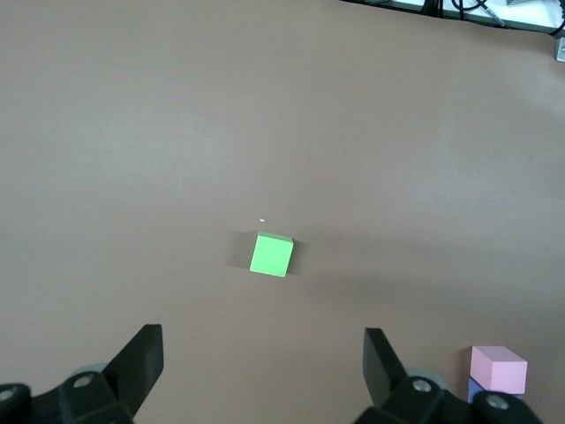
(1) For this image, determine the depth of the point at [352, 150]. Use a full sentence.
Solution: From the viewpoint of this photo, the point at [352, 150] is 61.5 cm away.
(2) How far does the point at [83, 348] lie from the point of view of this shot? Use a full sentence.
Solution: From where the picture was taken, the point at [83, 348] is about 61.8 cm away.
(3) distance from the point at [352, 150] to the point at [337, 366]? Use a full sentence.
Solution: The distance separating the point at [352, 150] and the point at [337, 366] is roughly 40.1 cm.
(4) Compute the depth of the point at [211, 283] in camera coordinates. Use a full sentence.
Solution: The point at [211, 283] has a depth from the camera of 62.0 cm.
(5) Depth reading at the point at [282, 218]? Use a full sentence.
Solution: The point at [282, 218] has a depth from the camera of 61.8 cm.
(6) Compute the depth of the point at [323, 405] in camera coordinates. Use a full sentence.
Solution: The point at [323, 405] sits 64.5 cm from the camera.
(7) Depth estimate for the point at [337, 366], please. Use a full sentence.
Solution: The point at [337, 366] has a depth from the camera of 64.1 cm.
